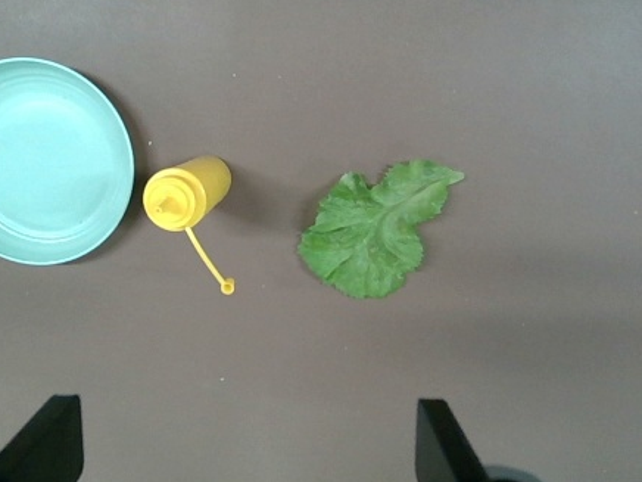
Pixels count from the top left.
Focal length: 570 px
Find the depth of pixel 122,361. approx. 601 mm
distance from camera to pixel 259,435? approx. 623 mm
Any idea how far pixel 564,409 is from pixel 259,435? approx. 321 mm
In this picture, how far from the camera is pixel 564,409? approx. 616 mm
